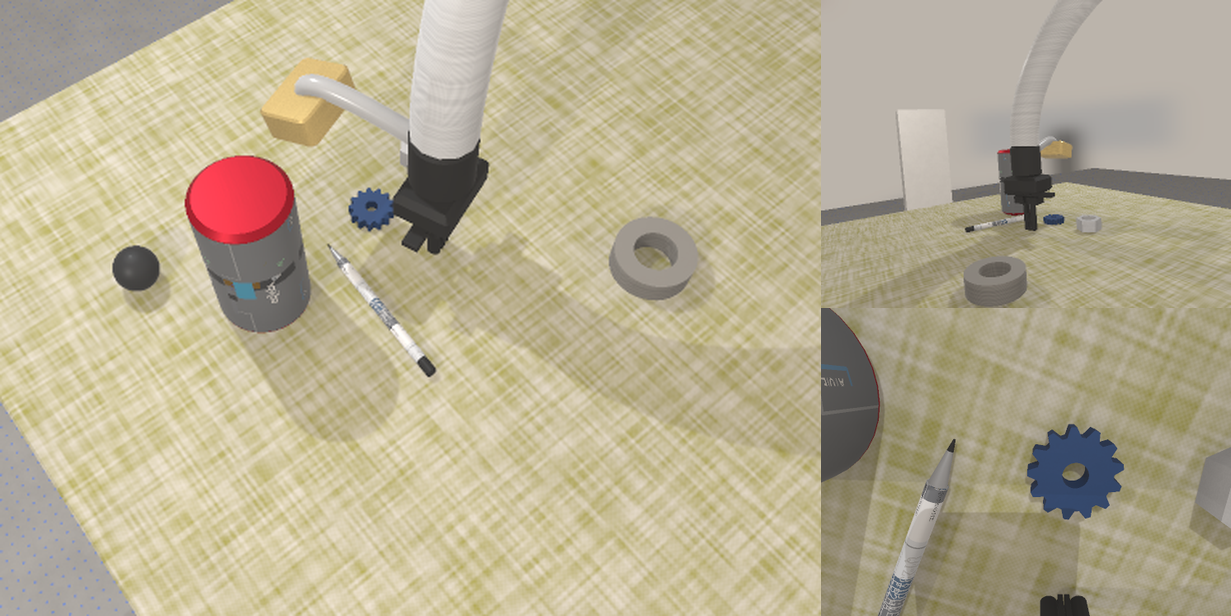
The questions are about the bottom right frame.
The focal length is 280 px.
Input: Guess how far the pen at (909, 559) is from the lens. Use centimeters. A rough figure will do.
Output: About 11 cm.
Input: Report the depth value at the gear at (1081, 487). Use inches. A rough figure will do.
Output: Roughly 4 in from the viewpoint.
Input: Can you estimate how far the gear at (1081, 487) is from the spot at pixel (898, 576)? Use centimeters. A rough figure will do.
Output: Estimated: 8 cm.
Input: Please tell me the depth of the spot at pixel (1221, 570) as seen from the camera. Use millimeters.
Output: Looks like 117 mm.
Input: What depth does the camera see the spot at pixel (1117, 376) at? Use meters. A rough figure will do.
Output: Close to 0.10 m.
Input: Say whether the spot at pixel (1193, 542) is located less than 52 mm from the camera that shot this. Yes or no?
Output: No.
